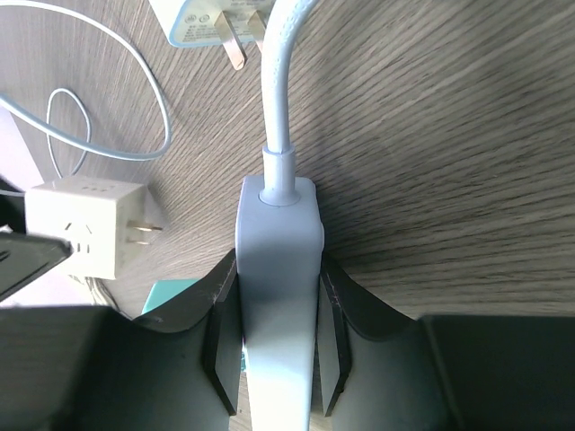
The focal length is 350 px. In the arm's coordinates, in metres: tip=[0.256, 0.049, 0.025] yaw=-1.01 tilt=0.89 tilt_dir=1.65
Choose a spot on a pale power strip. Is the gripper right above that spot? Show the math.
Pale power strip: at (278, 233)
Going straight down, the gripper lands at: (306, 244)
Gap right in the picture ≈ 0.023 m, ignoring height (the point only appears left of the landing spot because of the viewpoint)
Gap up in the picture ≈ 0.031 m
Picture right, in the arm's axes = (cos(yaw), sin(yaw)) = (cos(-1.01), sin(-1.01)) = (0.532, -0.847)
Picture up, in the arm's axes = (-sin(yaw), cos(yaw)) = (0.847, 0.532)
Move = gap right * picture right + gap up * picture up = 0.023 * (0.532, -0.847) + 0.031 * (0.847, 0.532) = (0.038, -0.003) m
Target = tip + move = (0.256, 0.049) + (0.038, -0.003) = (0.294, 0.046) m
Length of the move = sqrt(0.038^2 + (-0.003)^2) = 0.038 m
Lined up (within 0.02 m)? 0.038 >= 0.02, so no
